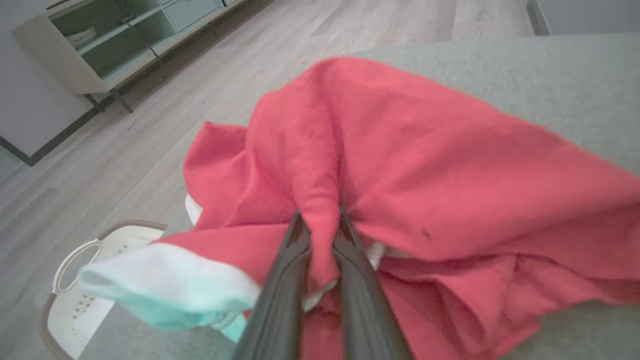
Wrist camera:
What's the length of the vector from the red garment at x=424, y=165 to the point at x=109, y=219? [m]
1.027

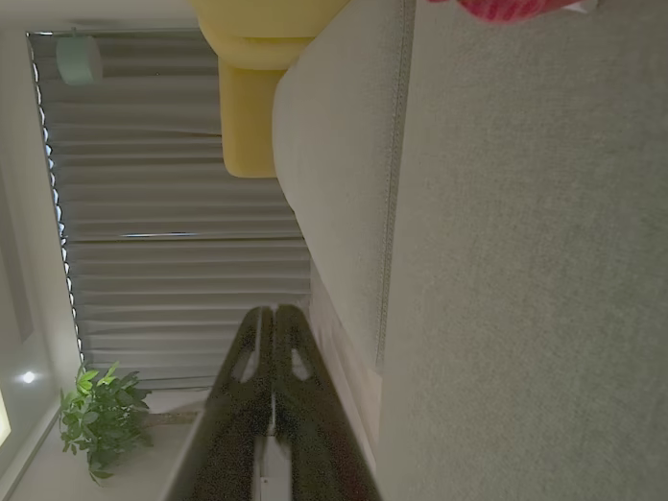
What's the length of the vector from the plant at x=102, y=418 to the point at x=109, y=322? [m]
0.896

